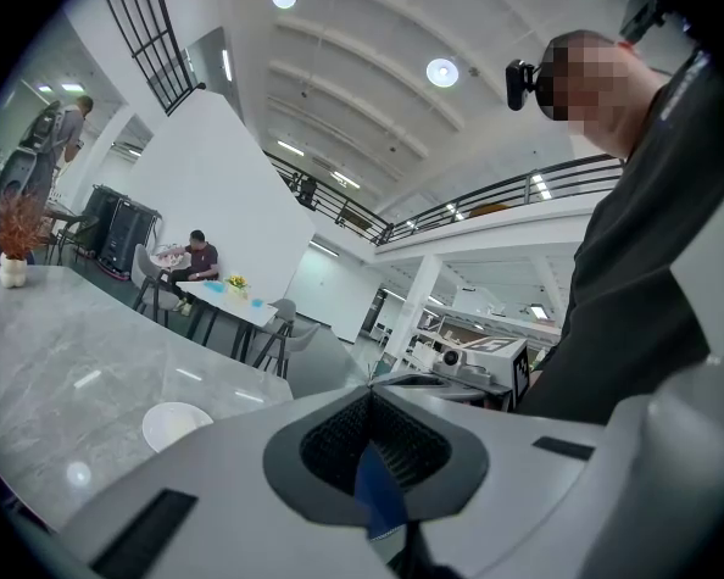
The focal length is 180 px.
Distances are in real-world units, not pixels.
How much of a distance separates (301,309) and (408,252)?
11.307ft

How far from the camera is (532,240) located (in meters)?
1.391

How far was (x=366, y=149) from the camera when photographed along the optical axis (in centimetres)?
531.9

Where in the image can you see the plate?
(176, 422)

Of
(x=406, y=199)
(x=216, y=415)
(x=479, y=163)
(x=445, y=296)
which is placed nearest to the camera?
(x=216, y=415)

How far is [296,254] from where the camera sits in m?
2.951

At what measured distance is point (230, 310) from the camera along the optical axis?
109.6 cm

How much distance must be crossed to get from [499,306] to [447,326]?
199.94 inches

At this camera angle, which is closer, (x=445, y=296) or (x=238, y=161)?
(x=238, y=161)

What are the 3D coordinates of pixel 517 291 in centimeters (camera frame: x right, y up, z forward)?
(307.2, -3.4, 298.7)

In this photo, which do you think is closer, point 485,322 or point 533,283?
point 485,322

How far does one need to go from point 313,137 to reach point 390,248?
525.6cm

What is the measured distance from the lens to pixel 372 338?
5711mm

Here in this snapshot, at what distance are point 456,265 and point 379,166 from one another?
4.671 m

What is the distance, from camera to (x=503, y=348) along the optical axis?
0.161m

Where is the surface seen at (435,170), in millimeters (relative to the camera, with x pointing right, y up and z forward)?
(1917, 3167, 4173)

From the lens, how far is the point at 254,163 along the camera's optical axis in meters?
2.553

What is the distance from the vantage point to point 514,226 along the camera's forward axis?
1.614 metres
